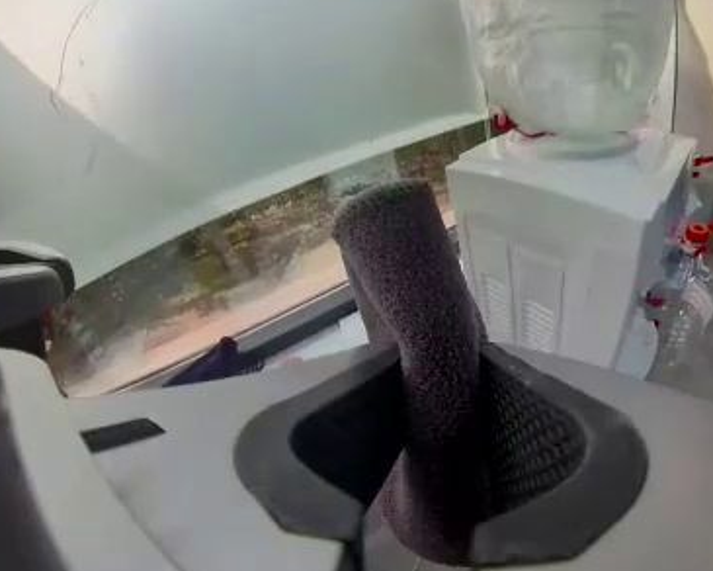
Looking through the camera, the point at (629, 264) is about 199 mm away.
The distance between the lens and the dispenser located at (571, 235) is 245 mm.
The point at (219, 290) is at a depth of 917 mm.
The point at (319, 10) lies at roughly 533 mm from the camera.
